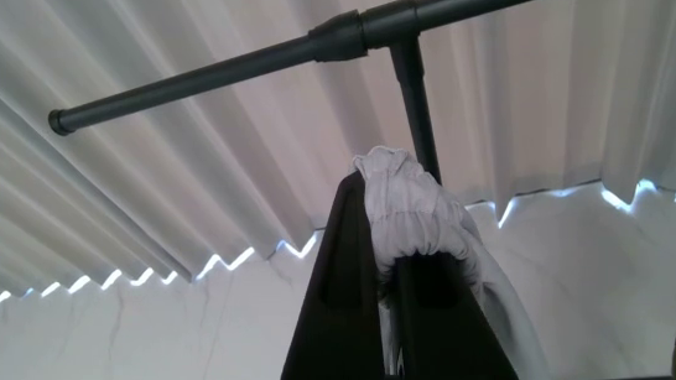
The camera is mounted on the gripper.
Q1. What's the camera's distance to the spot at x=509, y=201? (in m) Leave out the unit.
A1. 1.47

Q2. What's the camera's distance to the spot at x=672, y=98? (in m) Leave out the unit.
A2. 1.11

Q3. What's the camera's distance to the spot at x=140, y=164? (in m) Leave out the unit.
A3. 1.35

